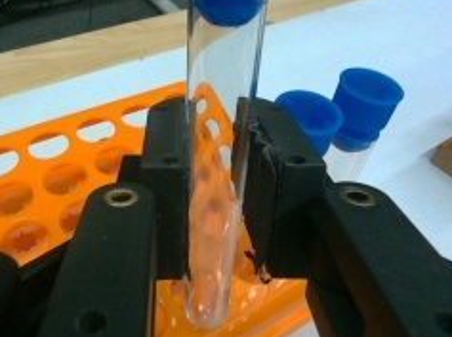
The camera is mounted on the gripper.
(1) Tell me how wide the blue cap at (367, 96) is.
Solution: The estimated width of the blue cap at (367, 96) is 0.6 inches.
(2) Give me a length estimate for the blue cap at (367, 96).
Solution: Lengthwise, the blue cap at (367, 96) comes in at around 0.9 inches.
